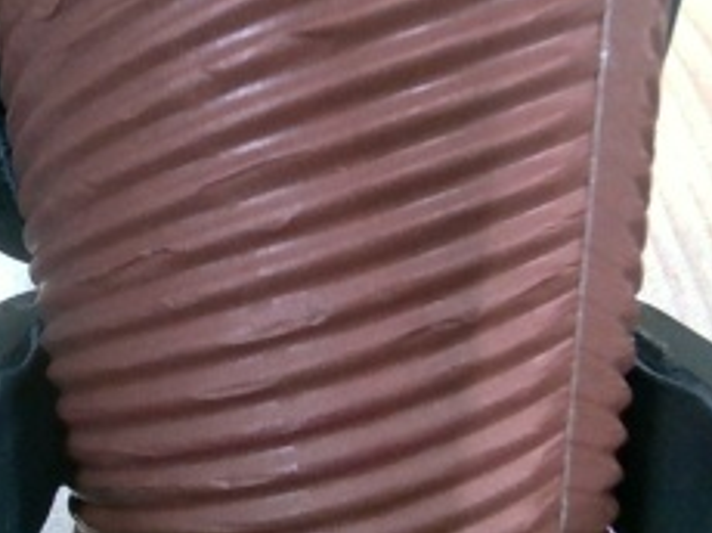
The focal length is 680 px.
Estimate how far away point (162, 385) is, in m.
0.061
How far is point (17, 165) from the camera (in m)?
0.078
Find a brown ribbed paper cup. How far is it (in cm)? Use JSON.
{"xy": [329, 103], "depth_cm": 5.2}
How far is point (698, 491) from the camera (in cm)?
6.7
